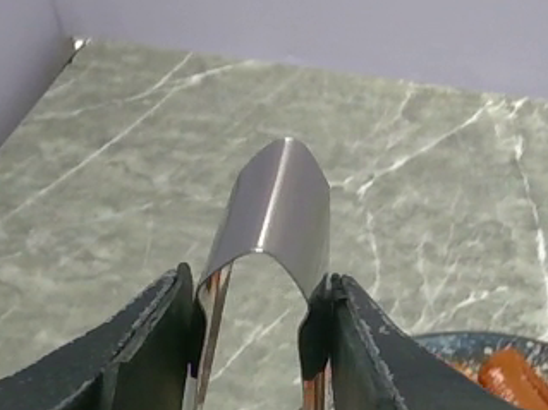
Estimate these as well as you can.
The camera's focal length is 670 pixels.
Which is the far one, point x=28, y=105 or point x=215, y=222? point x=28, y=105
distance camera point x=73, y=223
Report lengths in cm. 53.6
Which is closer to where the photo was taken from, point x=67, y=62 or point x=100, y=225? point x=100, y=225
